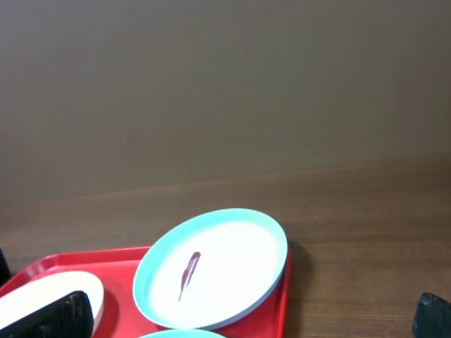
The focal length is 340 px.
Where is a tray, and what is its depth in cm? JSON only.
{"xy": [257, 331], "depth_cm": 31.4}
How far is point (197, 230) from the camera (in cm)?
45.6
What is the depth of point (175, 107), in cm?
62.7
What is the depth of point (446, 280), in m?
0.322
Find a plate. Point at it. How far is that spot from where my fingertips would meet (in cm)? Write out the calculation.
Where the fingertips would meet: pixel (252, 308), depth ≈ 9.5 cm
Plate: pixel (210, 268), depth ≈ 40.0 cm
Ahead = object depth − fingertip depth = 40.0 − 9.5 = 30.5 cm
Right of the fingertips ≈ -5.0 cm
Down from the fingertips ≈ 6.4 cm
Straight-line distance = √(ahead² + right² + down²) = √(30.5² + (-5.0)² + 6.4²) = 31.6 cm
